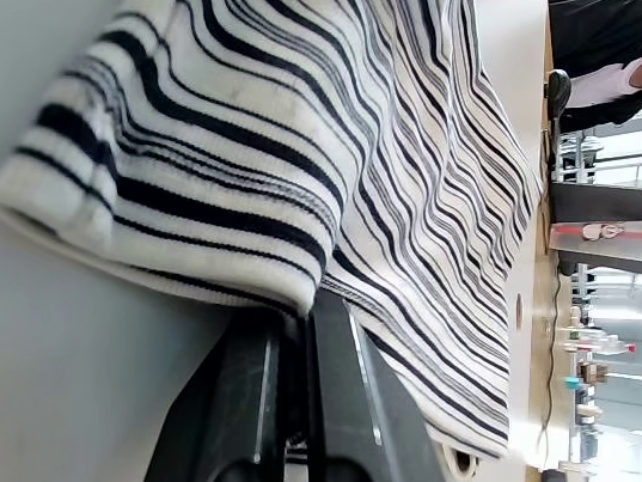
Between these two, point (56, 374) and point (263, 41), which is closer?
point (56, 374)

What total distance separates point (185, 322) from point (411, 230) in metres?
0.099

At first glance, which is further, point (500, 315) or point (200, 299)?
point (500, 315)

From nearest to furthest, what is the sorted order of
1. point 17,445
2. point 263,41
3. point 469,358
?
point 17,445 → point 263,41 → point 469,358

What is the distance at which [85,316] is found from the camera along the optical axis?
0.064m

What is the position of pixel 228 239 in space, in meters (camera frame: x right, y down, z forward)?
(-0.018, 0.000, 0.070)

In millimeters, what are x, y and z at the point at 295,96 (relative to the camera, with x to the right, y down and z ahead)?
(-6, -31, 82)

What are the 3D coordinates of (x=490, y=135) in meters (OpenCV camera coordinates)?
(0.095, -0.058, 0.217)

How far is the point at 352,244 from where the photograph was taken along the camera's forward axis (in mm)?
118

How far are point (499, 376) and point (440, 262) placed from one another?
78 mm

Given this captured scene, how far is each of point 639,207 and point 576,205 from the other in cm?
10.1

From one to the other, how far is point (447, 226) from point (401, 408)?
121 mm

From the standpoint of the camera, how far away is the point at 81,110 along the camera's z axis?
0.068 m

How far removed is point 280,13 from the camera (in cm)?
8.4

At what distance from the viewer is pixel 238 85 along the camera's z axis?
77mm

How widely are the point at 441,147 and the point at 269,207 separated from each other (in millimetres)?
116

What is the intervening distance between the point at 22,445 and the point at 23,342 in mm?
18

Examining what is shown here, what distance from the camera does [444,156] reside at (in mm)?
170

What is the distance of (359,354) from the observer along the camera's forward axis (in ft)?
0.212

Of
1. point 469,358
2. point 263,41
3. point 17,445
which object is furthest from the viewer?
point 469,358

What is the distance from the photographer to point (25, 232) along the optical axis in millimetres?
63

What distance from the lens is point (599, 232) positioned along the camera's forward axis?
768 mm

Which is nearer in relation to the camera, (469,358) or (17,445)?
(17,445)
